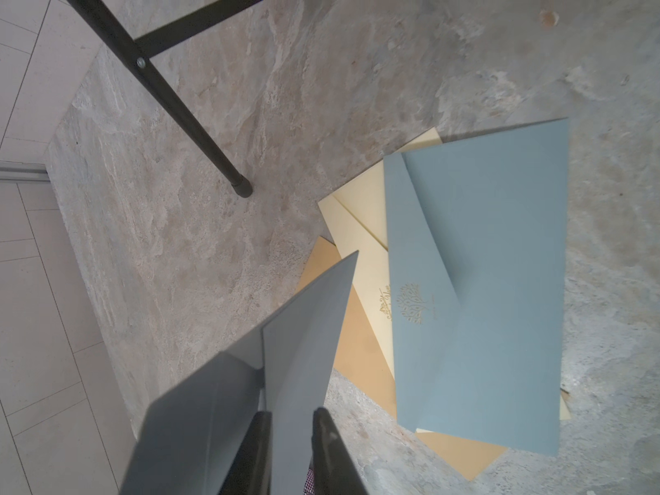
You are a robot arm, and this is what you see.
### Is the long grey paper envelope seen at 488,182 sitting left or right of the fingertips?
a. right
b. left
a

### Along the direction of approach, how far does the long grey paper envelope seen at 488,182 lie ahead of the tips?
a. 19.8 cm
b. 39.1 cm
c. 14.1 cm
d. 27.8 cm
c

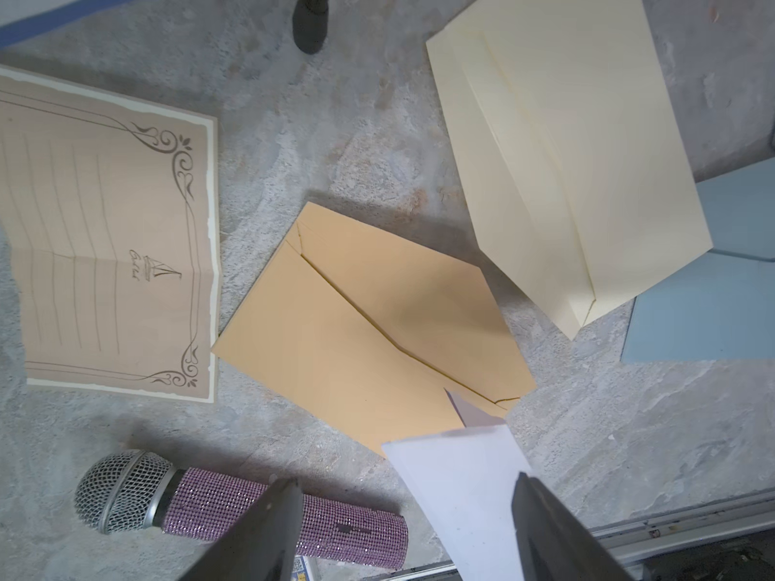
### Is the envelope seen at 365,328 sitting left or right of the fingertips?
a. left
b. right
a

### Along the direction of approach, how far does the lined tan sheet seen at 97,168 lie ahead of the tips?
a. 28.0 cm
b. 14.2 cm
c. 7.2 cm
b

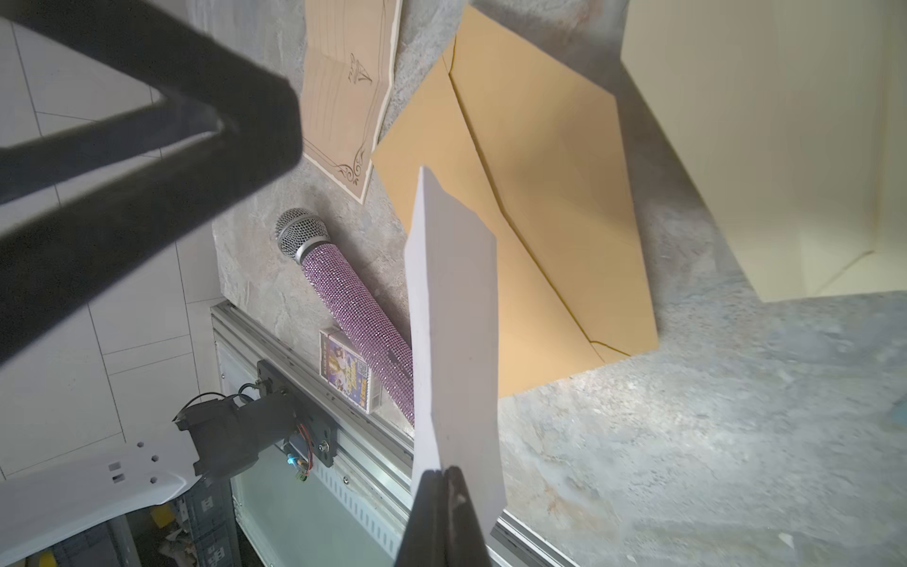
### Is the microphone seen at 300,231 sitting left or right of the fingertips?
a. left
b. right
a

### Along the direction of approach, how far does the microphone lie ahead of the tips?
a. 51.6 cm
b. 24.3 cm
b

